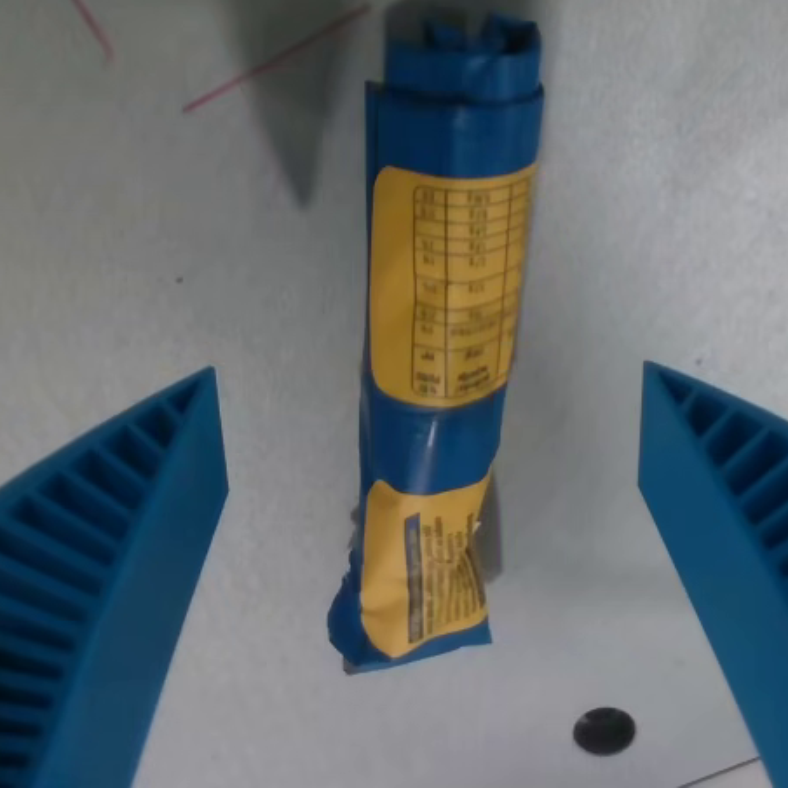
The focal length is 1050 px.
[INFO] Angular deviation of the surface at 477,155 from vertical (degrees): 81 degrees
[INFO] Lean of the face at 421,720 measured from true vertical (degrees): 90 degrees
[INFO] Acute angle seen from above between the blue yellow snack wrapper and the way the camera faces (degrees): 1 degree
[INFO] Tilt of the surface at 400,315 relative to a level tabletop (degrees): 35 degrees
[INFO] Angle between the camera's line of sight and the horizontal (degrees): 63 degrees
